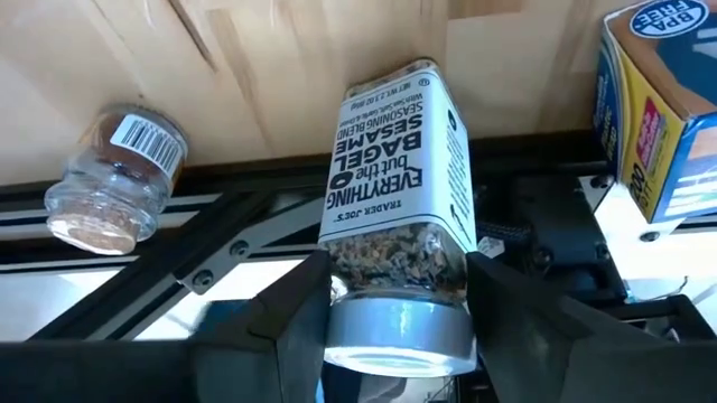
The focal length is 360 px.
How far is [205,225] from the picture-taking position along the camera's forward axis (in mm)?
171

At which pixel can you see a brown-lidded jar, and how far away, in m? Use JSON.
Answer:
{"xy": [112, 190], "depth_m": 0.141}

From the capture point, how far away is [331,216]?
112 mm

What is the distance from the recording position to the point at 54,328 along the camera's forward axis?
14.5cm

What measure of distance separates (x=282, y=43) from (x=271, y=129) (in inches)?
1.80

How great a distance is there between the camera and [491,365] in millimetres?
87

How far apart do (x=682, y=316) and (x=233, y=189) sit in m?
0.190

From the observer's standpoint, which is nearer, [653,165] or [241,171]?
[653,165]

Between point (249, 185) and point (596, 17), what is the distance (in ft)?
0.541

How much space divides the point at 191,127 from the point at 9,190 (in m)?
0.128

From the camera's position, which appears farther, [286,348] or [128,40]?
[128,40]

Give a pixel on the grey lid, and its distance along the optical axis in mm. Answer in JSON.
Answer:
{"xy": [400, 327], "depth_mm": 82}

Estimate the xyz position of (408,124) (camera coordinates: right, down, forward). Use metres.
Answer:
(0.014, -0.026, 0.118)

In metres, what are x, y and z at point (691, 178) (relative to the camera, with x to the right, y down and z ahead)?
(0.106, -0.008, 0.117)

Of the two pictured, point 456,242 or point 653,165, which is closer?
point 456,242

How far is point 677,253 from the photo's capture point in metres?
0.261

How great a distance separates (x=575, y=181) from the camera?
152 millimetres

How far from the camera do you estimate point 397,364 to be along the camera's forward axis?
0.303 ft

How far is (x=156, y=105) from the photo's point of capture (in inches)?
6.43
